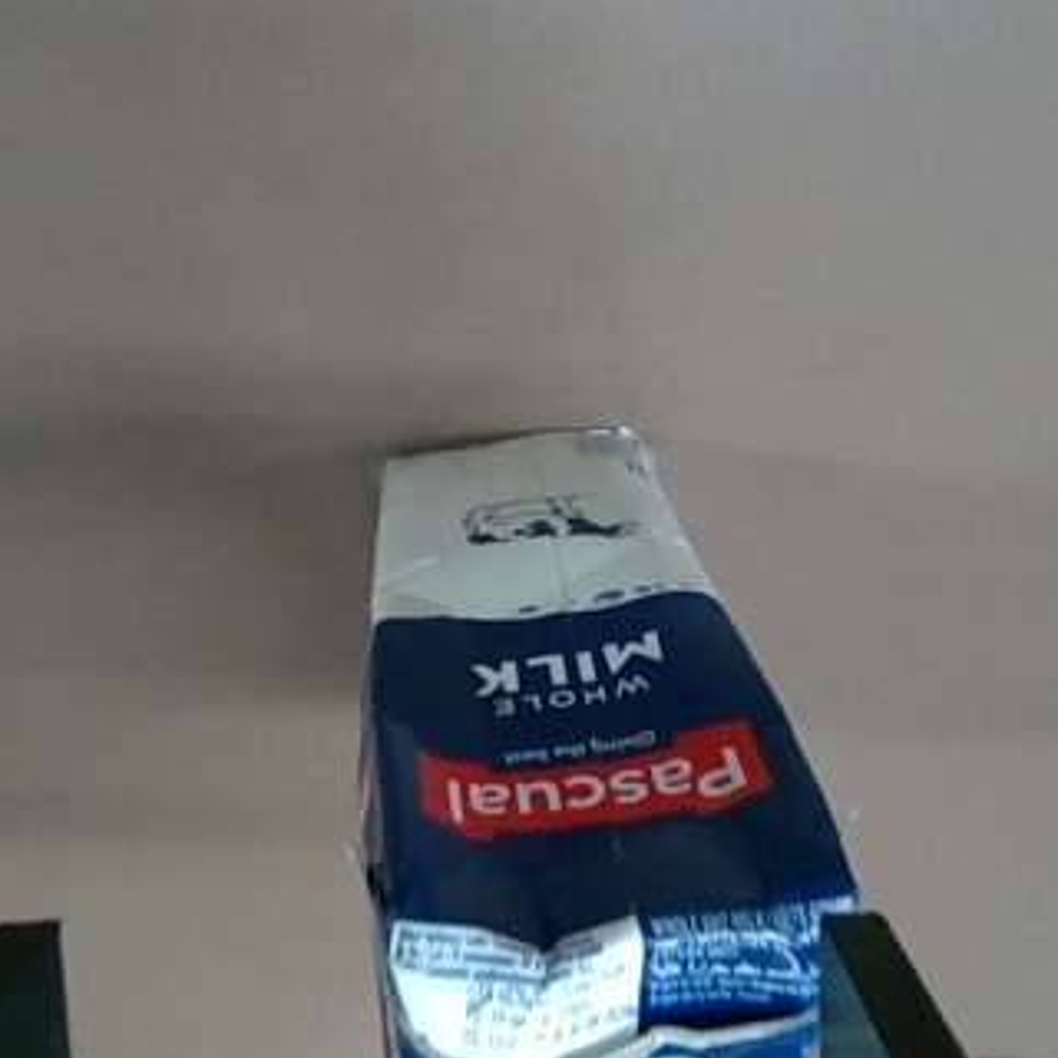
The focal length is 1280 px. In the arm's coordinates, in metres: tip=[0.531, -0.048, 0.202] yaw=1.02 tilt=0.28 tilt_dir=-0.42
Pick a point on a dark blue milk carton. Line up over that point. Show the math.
Dark blue milk carton: pixel (603, 848)
Going straight down, the gripper lands at: (451, 403)
Offset right in the image ≈ 0.023 m
Offset up in the image ≈ -0.006 m
Image right, in the arm's axes = (cos(yaw), sin(yaw)) = (cos(1.02), sin(1.02)) = (0.523, 0.852)
Image up, in the arm's axes = (-sin(yaw), cos(yaw)) = (-0.852, 0.523)
Move = offset right × image right + offset up × image up = 0.023 × (0.523, 0.852) + (-0.006) × (-0.852, 0.523) = (0.017, 0.016) m
Goal = tip + move = (0.531, -0.048) + (0.017, 0.016) = (0.548, -0.032) m
Distance to move = √(0.017² + 0.016²) = 0.023 m
Lined up before moving (within 0.02 m)? 0.023 ≥ 0.02, so no
